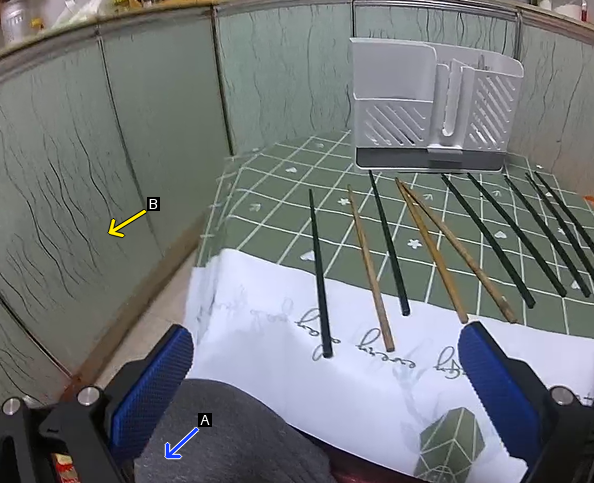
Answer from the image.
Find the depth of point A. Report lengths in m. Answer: 0.149 meters
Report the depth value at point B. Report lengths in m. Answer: 0.703 meters
